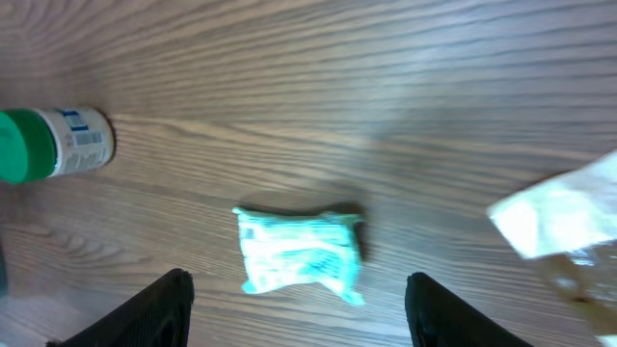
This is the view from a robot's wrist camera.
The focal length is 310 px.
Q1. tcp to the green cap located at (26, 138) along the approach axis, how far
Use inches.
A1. approx. 7.0 in

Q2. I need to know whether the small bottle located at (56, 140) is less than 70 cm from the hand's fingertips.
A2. yep

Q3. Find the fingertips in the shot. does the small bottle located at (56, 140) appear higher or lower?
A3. higher

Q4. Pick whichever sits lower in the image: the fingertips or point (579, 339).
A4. point (579, 339)

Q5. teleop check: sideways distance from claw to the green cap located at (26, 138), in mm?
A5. left by 238 mm

